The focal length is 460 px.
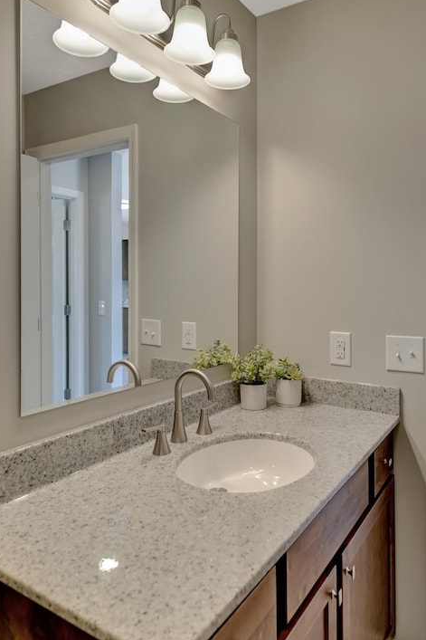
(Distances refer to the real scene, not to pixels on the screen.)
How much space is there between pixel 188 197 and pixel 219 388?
697 mm

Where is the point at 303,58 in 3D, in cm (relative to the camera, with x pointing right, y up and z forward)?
(36, 103, 174)

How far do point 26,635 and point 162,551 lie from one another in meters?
0.27

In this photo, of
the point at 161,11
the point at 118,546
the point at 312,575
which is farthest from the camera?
the point at 161,11

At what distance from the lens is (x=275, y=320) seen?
1889mm

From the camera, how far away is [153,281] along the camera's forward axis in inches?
57.2

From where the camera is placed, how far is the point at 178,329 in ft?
5.12

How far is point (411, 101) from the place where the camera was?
1.52 metres

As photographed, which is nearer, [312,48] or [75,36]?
[75,36]

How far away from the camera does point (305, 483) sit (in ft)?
3.51

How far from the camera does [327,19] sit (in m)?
1.67

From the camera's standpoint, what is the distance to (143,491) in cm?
106

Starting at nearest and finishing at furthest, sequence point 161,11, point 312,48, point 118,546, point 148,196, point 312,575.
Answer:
point 118,546 → point 312,575 → point 161,11 → point 148,196 → point 312,48

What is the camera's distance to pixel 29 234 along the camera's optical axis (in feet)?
3.49

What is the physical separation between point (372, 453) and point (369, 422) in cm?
17

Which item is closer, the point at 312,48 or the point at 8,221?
the point at 8,221

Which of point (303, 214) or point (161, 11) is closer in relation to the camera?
point (161, 11)

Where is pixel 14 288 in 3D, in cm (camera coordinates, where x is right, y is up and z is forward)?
(-44, 7, 104)

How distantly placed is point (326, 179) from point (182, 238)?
0.61 meters

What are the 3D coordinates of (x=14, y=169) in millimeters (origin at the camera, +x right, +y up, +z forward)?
(-437, 334, 1031)

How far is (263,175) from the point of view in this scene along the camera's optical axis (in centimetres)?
188

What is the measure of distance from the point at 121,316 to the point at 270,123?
1.06 meters

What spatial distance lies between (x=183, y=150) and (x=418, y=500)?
57.2 inches
